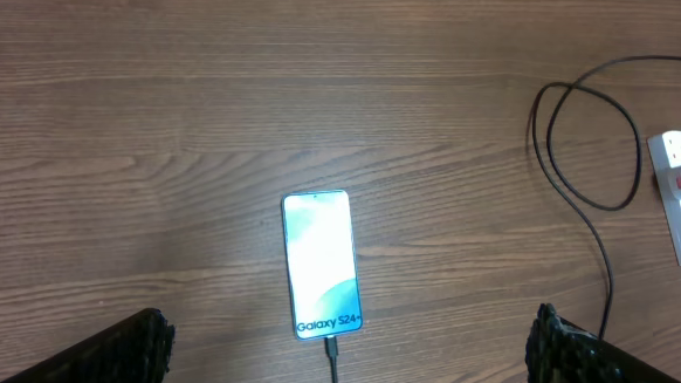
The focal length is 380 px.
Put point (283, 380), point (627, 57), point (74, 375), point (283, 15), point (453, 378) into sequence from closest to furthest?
point (74, 375)
point (283, 380)
point (453, 378)
point (283, 15)
point (627, 57)

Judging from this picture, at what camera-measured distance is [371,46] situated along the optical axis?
0.496m

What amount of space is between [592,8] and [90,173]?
75.1 centimetres

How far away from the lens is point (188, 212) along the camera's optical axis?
0.409m

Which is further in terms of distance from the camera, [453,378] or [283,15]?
[283,15]

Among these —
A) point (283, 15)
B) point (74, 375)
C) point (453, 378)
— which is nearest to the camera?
point (74, 375)

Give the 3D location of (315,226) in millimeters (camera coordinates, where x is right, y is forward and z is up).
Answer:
(-28, 428, -39)

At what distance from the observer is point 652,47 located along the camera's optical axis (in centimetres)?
61.9

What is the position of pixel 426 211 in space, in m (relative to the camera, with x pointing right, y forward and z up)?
(0.107, 0.471, -0.025)

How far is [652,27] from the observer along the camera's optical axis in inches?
24.70

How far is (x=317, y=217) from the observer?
1.412 ft

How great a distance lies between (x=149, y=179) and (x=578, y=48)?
636 mm

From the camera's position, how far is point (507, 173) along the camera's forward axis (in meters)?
0.508

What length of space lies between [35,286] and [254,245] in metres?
0.204

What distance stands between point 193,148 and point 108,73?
0.120m

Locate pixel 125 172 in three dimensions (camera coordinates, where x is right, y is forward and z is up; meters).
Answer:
(-0.223, 0.403, 0.019)

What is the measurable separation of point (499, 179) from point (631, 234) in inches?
9.13

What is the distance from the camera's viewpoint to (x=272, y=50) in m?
0.464

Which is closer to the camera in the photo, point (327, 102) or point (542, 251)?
point (327, 102)

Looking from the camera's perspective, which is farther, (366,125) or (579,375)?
(366,125)

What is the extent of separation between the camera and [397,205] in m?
0.464

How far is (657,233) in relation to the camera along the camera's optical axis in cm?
55.1

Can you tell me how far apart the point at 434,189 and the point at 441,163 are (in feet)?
0.120
